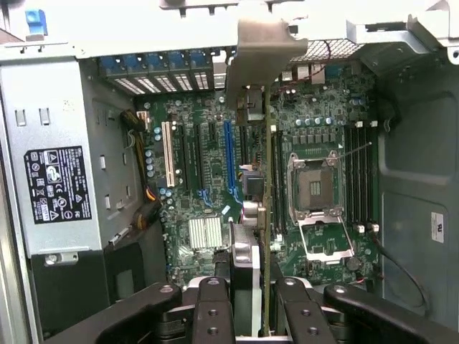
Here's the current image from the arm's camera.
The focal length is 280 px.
<question>If the camera had to face the open silver processor socket squarely, which way would it rotate, left or right?</question>
<answer>right</answer>
<question>If you read the photo like a line of Hebrew text, does the open silver processor socket come before or after the middle?</question>
<answer>before</answer>
